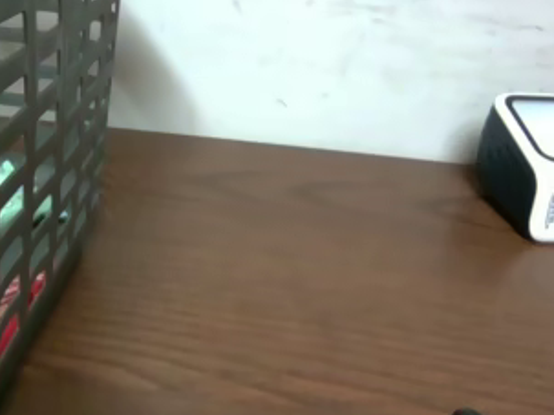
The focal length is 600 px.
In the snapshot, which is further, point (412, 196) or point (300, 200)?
point (412, 196)

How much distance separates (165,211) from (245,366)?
18.0 centimetres

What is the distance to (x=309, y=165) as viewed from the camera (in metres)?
0.589

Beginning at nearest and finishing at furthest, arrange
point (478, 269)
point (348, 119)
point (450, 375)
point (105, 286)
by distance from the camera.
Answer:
1. point (450, 375)
2. point (105, 286)
3. point (478, 269)
4. point (348, 119)

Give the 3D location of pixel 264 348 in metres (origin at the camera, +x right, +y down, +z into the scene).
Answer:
(-0.009, 0.084, 0.353)

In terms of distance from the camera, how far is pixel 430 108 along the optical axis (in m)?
0.617

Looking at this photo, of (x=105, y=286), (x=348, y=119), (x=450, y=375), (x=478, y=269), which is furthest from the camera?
(x=348, y=119)

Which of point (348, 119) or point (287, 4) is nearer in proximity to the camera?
point (287, 4)

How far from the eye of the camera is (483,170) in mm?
582

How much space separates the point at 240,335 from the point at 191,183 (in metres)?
0.201

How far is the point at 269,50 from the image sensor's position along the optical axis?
23.03 inches

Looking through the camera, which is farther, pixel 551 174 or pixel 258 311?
pixel 551 174

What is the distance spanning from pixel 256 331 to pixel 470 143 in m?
0.369

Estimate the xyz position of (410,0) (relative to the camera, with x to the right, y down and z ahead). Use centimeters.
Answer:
(11.9, -18.8, 56.7)

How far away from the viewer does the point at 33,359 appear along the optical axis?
0.315 m

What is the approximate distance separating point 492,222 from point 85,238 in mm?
345

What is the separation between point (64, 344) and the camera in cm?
32.9

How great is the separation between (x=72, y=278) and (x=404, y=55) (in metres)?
0.382

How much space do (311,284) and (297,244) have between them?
2.00 inches

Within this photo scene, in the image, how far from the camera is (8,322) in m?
0.270

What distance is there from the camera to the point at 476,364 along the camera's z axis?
14.60 inches

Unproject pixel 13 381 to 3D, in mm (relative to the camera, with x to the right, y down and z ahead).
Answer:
(-141, 93, 299)

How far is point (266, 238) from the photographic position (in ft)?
1.517
